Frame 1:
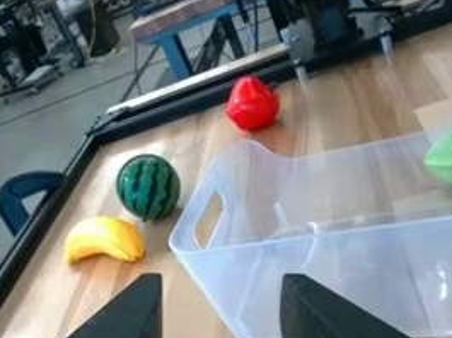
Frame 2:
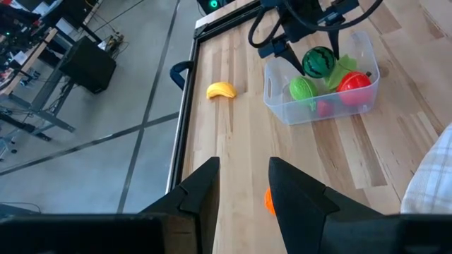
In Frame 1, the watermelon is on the left.
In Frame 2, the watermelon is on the right.
